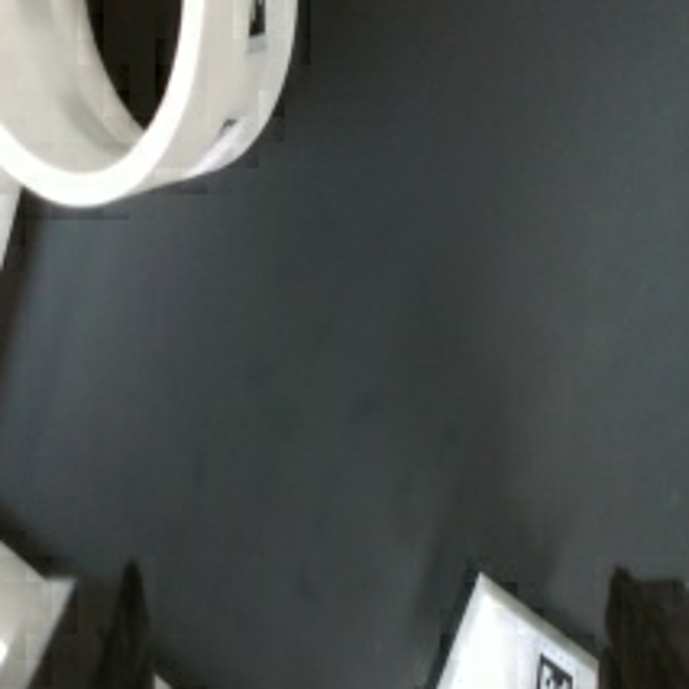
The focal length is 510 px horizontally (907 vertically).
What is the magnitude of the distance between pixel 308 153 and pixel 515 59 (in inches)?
3.47

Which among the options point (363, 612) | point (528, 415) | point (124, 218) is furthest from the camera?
point (363, 612)

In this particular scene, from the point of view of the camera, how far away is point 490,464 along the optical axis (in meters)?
0.247

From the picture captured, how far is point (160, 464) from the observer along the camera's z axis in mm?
243

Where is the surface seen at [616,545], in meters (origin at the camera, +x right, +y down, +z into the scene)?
(0.136, 0.056, 0.257)

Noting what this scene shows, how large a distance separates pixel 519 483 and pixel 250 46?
0.564 ft

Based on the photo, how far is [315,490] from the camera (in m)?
0.248

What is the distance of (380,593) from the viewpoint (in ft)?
0.854

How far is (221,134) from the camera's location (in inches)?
6.21

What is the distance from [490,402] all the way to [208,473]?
0.135m

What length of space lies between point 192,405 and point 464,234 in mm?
131

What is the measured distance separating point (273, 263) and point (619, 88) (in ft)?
0.497

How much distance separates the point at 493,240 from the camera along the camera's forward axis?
0.226 metres

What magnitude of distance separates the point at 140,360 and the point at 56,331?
3.7cm

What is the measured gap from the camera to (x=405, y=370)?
0.777 ft

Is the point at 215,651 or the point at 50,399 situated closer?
the point at 50,399

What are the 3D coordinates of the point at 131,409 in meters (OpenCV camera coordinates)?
(-0.099, 0.017, 0.237)

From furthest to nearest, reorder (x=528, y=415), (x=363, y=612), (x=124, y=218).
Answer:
(x=363, y=612)
(x=528, y=415)
(x=124, y=218)

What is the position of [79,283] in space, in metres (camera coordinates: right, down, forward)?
(-0.117, -0.015, 0.225)

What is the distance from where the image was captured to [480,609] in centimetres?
25.3

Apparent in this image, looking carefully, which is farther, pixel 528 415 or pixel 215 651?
pixel 215 651

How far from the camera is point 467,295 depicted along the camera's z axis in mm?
230

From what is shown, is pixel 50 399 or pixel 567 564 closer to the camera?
pixel 50 399
